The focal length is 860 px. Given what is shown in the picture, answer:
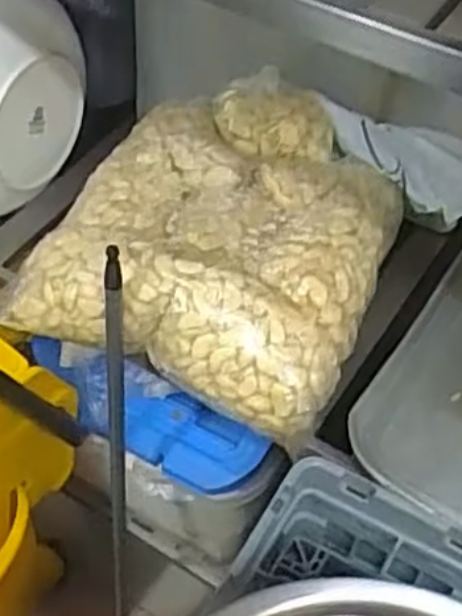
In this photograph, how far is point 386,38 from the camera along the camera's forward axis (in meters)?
0.505

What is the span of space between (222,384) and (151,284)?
11.4cm

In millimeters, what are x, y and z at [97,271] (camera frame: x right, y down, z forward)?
(-126, -34, 805)

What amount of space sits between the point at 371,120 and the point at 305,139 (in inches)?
3.06

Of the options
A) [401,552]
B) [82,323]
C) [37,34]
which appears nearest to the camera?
[401,552]

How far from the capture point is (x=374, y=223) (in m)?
0.866

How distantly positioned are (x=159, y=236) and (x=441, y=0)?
14.41 inches

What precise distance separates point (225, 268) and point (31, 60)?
323 mm

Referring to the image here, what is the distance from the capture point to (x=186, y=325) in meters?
0.783

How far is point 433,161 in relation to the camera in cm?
91.6

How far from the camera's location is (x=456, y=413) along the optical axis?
2.785ft

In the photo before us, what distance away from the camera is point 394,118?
0.941 m

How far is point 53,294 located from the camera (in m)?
0.829

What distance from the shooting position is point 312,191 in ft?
2.867

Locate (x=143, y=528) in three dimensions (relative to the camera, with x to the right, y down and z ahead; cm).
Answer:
(-12.9, 32.4, 123.5)

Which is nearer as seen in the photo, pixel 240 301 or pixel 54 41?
pixel 240 301

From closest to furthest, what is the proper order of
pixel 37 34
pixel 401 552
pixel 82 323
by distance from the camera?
pixel 401 552 → pixel 82 323 → pixel 37 34

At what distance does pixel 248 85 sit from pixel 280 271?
24.5 cm

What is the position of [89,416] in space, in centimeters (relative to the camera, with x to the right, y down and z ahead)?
(-17.5, 13.3, 103.9)

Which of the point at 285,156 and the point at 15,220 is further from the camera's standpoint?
the point at 15,220

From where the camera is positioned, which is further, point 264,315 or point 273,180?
point 273,180

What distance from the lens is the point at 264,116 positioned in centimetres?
90.6

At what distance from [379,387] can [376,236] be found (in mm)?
149
